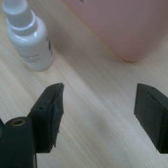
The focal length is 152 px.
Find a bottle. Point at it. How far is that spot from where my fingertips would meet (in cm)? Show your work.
Where the fingertips would meet: at (97, 95), depth ≈ 11.2 cm
Bottle: at (29, 37), depth ≈ 11.3 cm
Forward = object depth - fingertip depth = 11.3 - 11.2 = 0.1 cm
Right of the fingertips ≈ -5.0 cm
Down from the fingertips ≈ -4.3 cm
Distance = sqrt(forward^2 + right^2 + down^2) = sqrt(0.1^2 + (-5.0)^2 + (-4.3)^2) = 6.6 cm
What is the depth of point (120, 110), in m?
0.154
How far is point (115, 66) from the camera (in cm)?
16.8
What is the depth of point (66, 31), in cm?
17.7
